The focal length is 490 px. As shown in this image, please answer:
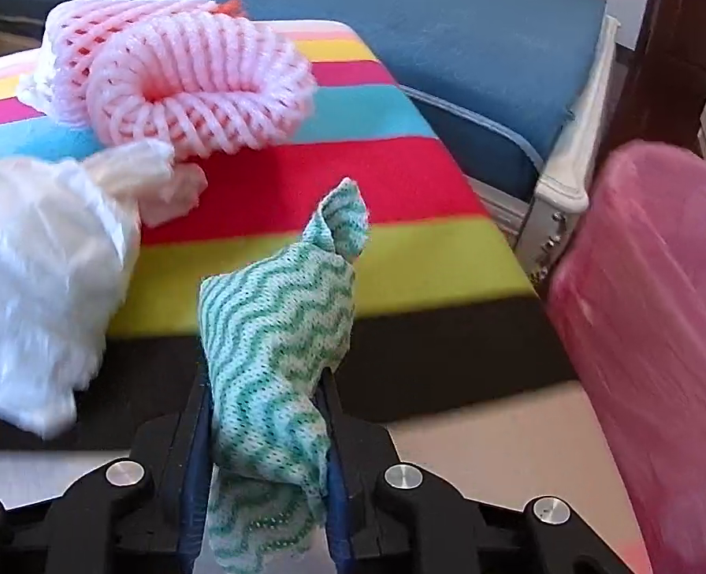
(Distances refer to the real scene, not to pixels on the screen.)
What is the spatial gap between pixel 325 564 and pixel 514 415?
0.252 feet

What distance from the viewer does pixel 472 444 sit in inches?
5.65

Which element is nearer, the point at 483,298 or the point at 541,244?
the point at 483,298

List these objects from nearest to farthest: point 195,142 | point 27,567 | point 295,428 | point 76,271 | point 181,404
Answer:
point 27,567 → point 295,428 → point 76,271 → point 181,404 → point 195,142

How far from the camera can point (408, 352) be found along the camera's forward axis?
0.165m

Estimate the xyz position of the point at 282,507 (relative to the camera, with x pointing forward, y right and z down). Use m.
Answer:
(0.097, -0.014, 0.048)

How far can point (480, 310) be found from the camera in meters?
0.181

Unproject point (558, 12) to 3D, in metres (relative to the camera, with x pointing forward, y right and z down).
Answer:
(1.129, 0.617, -0.746)

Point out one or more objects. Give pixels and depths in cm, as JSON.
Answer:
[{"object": "green zigzag cloth", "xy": [274, 343], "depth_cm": 10.5}, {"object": "crumpled white plastic bag", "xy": [22, 287], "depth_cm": 10.3}]

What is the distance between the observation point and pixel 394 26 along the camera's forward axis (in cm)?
78.2

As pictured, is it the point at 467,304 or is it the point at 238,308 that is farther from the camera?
the point at 467,304

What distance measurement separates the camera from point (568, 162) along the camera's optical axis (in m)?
0.704

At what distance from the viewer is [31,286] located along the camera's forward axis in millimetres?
105

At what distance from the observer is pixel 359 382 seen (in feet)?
0.506

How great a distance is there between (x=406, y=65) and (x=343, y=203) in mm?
664

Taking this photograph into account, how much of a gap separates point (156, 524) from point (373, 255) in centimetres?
14.2

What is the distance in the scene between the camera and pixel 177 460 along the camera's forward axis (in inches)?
3.16

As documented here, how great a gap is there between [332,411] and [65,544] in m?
0.060
